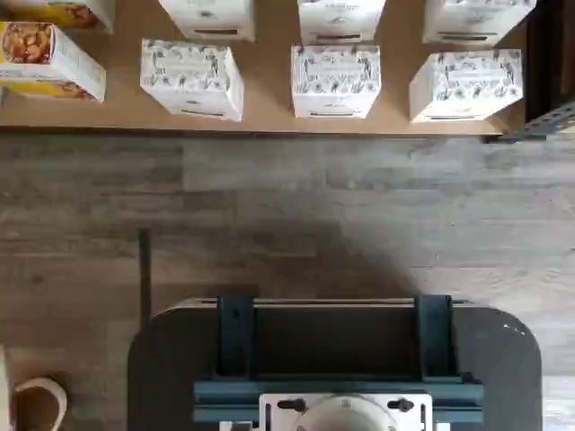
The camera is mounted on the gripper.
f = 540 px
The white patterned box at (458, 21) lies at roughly 82.2 centimetres from the camera.
